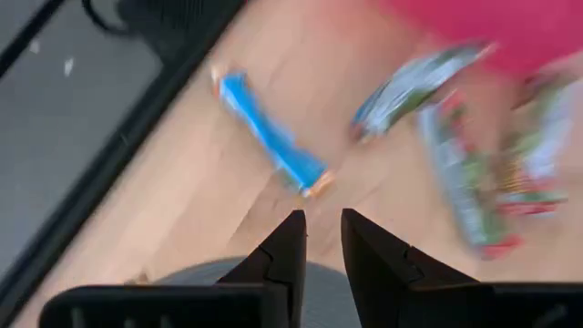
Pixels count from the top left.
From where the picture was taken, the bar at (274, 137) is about 11 inches away.
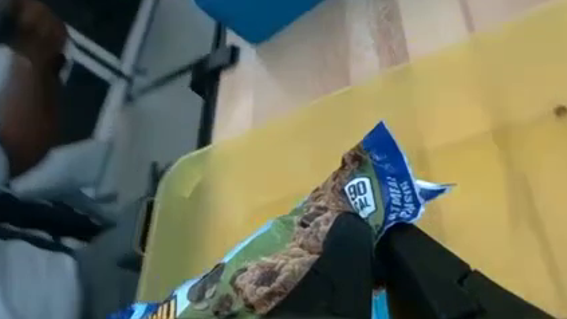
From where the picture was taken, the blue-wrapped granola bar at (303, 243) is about 4 inches away.
